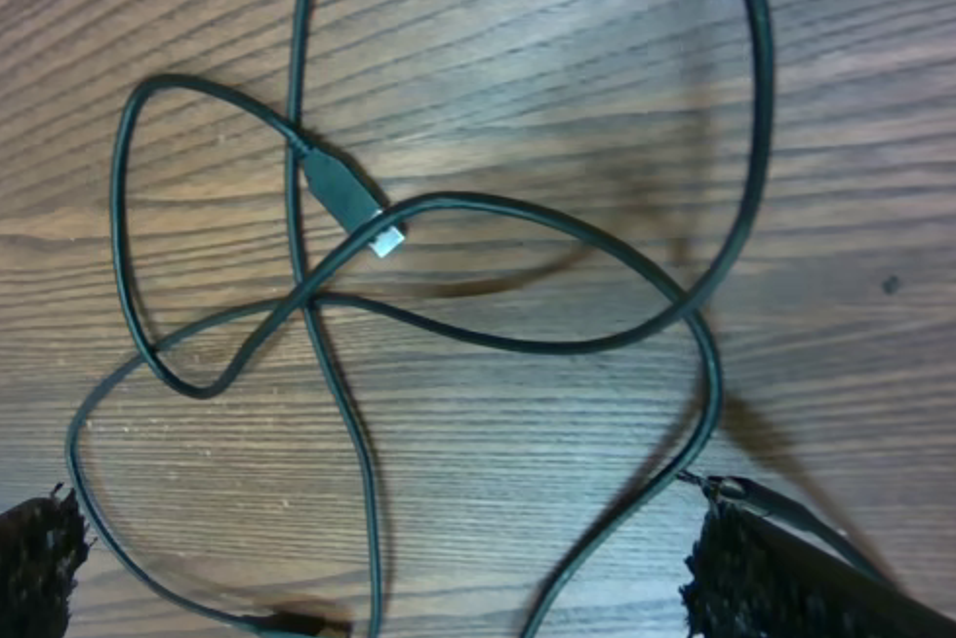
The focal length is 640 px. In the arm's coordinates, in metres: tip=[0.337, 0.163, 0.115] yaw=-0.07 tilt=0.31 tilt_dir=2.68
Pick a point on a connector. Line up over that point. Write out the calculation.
Connector: at (344, 192)
Where the gripper would land: (501, 301)
Offset right in the image ≈ -0.052 m
Offset up in the image ≈ 0.033 m
Image right, in the arm's axes = (cos(yaw), sin(yaw)) = (cos(-0.07), sin(-0.07)) = (0.998, -0.070)
Image up, in the arm's axes = (-sin(yaw), cos(yaw)) = (0.070, 0.998)
Move = offset right × image right + offset up × image up = -0.052 × (0.998, -0.070) + 0.033 × (0.070, 0.998) = (-0.050, 0.037) m
Goal = tip + move = (0.337, 0.163) + (-0.050, 0.037) = (0.287, 0.200) m
Length of the move = √((-0.050)² + 0.037²) = 0.062 m
Lined up before moving (within 0.02 m)? 0.062 ≥ 0.02, so no
